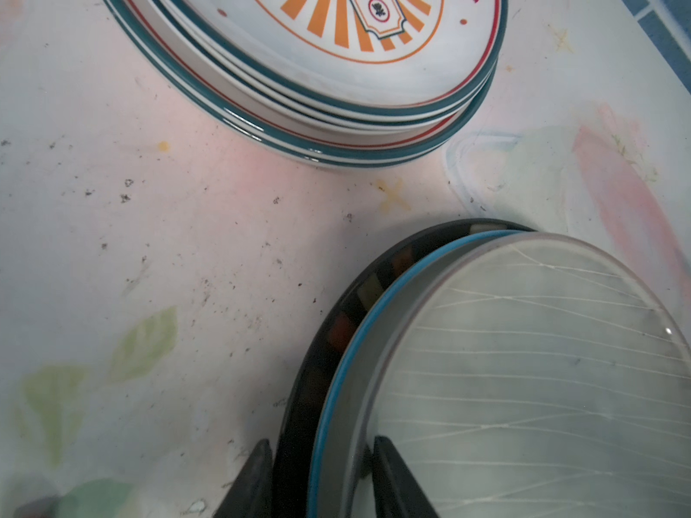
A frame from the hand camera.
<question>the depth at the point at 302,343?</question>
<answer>12.6 centimeters.</answer>
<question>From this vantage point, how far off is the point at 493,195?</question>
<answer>19.4 centimeters.</answer>
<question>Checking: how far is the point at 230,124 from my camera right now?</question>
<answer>11.5 centimeters.</answer>
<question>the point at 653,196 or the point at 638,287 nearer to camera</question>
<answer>The point at 638,287.</answer>
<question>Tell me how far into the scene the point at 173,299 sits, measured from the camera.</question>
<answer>11.0 centimeters.</answer>
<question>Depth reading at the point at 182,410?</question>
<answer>10.2 centimeters.</answer>
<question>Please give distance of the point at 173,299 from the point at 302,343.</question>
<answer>5.6 centimeters.</answer>
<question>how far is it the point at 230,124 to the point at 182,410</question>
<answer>10.6 centimeters.</answer>
